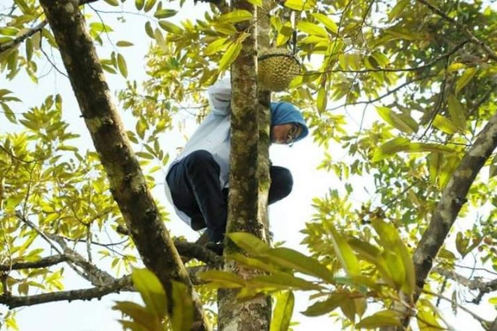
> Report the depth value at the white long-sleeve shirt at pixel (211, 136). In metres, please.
4.668
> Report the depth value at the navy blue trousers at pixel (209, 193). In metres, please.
4.326
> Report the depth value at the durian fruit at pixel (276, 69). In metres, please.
4.456
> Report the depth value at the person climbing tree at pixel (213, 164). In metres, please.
4.437
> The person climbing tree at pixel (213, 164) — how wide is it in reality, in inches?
21.1
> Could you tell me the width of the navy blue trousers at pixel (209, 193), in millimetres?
436
